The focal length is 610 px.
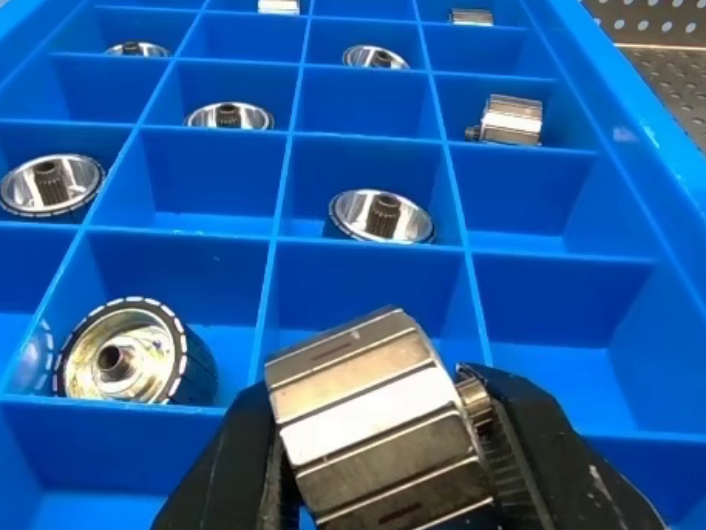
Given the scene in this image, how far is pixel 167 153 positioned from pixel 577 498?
16.5cm

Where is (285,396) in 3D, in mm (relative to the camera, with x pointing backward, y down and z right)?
(-79, 17, -9)

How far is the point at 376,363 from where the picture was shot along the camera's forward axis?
0.267ft

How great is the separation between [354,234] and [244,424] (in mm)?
105

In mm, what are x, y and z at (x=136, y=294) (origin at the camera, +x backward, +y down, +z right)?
(-167, 8, -61)

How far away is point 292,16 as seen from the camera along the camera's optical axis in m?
0.251

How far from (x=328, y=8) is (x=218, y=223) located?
0.137 meters

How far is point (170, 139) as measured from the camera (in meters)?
0.191

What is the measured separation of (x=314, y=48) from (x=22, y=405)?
19.2cm

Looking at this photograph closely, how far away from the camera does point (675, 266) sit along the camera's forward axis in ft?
0.478

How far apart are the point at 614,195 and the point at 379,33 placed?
12.4 centimetres

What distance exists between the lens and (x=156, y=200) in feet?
0.671

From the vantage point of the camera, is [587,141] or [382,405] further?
[587,141]

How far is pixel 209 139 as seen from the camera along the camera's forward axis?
0.193 meters

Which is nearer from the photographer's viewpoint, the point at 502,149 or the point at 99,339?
the point at 99,339

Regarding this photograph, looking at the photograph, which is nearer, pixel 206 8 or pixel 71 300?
pixel 71 300

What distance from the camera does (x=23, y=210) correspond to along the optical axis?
170 mm

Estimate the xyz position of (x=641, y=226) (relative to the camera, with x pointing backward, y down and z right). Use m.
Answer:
(-0.164, -0.010, 0.075)

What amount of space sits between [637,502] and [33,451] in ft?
0.382

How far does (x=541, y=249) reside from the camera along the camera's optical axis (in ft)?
0.683

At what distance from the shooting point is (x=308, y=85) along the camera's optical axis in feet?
0.739

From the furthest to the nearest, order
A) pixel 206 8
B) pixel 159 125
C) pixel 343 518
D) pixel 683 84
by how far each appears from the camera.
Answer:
pixel 683 84 → pixel 206 8 → pixel 159 125 → pixel 343 518

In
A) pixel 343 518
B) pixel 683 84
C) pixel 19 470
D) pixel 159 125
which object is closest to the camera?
pixel 343 518
